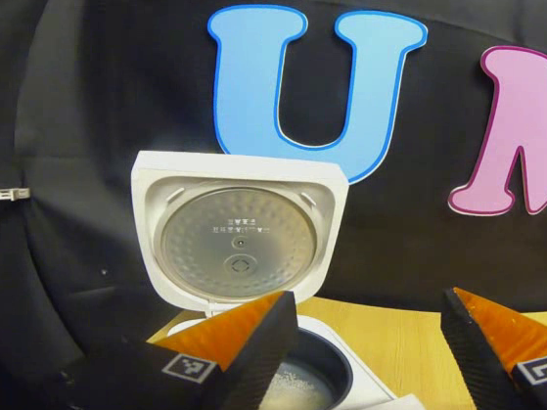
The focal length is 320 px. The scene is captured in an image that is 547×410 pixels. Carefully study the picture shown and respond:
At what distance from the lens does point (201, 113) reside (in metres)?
0.507

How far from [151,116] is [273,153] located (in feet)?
0.856

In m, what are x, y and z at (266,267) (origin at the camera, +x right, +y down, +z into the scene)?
(-0.013, 0.096, 0.418)

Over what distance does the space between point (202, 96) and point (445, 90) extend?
0.389 m

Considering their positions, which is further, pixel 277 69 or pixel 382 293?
pixel 382 293

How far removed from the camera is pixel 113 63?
526 millimetres

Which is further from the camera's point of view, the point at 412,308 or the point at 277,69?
the point at 412,308

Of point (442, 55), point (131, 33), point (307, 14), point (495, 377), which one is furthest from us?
point (131, 33)

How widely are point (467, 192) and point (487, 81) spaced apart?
0.206 m

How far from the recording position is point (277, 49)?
1.346 ft

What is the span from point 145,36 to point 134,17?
6.4 cm

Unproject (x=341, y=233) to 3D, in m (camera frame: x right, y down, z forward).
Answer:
(0.120, 0.060, 0.558)

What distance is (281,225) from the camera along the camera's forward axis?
38.4 cm

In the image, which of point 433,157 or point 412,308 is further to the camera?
point 412,308

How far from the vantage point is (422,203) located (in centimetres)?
47.1

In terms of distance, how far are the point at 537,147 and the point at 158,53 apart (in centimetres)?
67.5

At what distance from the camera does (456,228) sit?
1.565 feet

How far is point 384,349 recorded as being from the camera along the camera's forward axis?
56.0 cm

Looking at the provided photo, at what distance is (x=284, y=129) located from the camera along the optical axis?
1.562ft

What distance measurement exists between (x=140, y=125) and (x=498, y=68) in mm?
635

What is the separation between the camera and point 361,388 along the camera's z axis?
0.987ft

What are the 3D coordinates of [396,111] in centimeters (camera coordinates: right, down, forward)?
(17.5, -15.3, 40.4)

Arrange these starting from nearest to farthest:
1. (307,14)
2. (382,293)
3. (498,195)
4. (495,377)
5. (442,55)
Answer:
(495,377)
(442,55)
(307,14)
(498,195)
(382,293)
